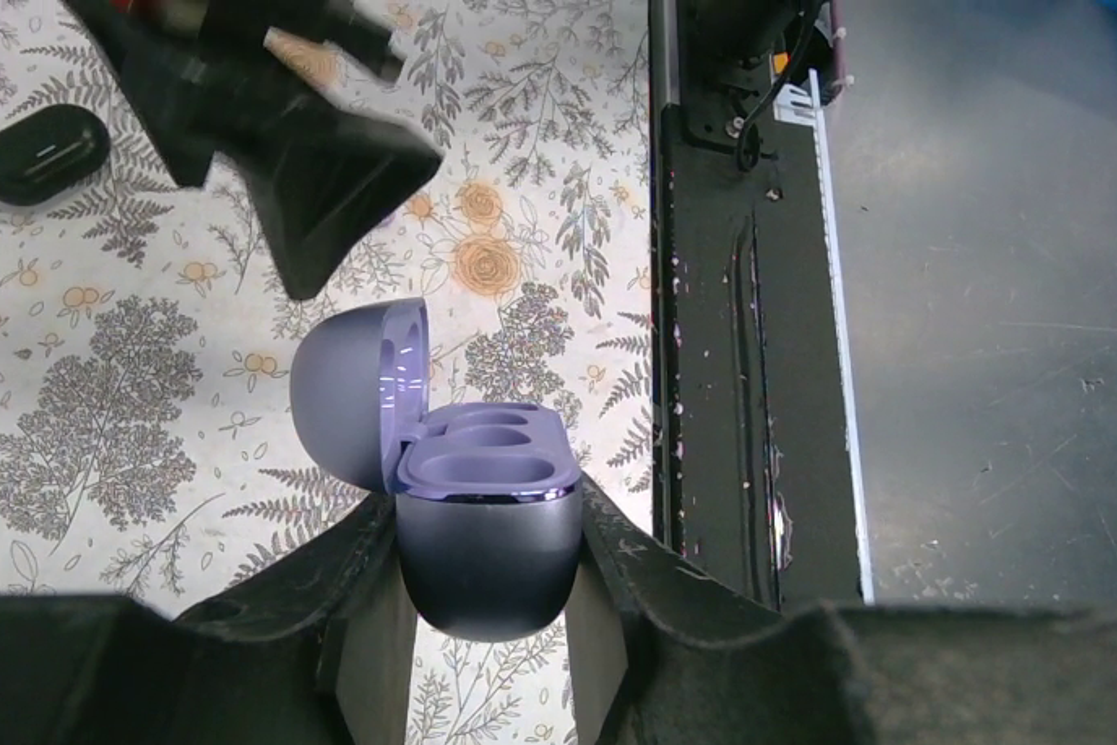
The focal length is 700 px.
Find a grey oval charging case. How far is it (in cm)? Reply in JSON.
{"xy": [471, 461], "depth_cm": 9.6}
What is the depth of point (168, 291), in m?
0.371
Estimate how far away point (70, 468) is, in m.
0.337
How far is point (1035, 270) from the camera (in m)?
0.535
